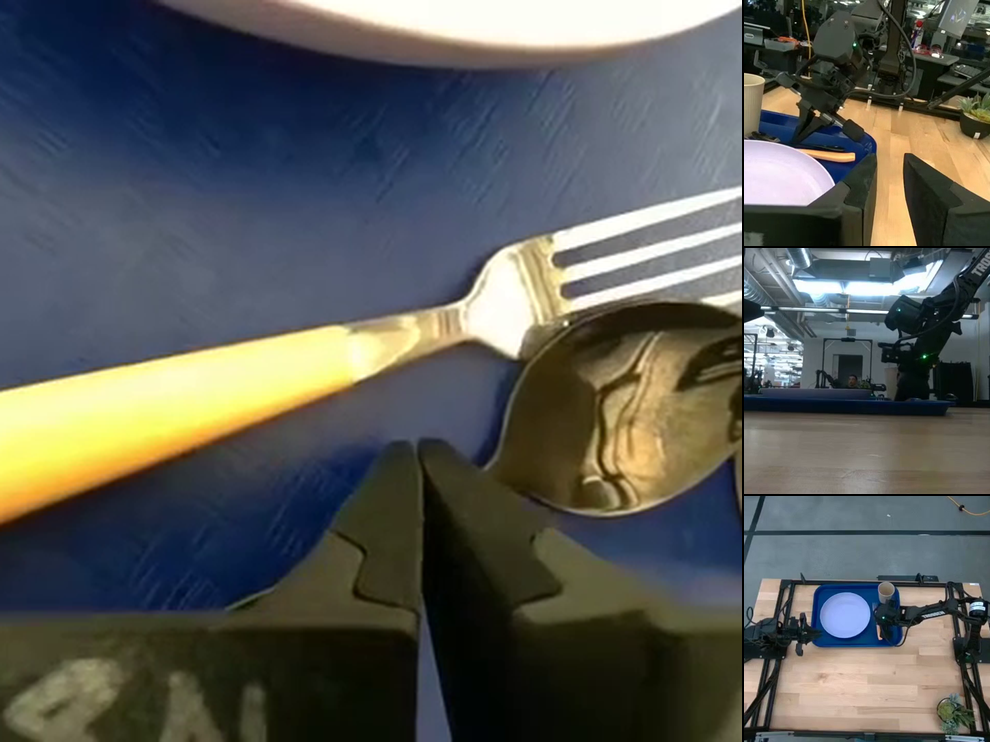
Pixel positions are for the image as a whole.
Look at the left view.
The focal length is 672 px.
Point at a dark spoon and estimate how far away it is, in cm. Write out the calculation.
Position in the image: (636, 403)
Edge pixels: (589, 514), (681, 304)
Span in the image = √((681 - 589)² + (514 - 304)²) = 229 px
Real span ≈ 4.4 cm
Depth = focal length × real span / span in the image = 672 × 4.4 / 229 = 12.9 cm
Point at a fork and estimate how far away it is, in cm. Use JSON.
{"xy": [110, 421], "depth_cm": 8.6}
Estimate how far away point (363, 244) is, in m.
0.12
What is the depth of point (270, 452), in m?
0.11
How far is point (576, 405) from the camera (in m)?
0.12
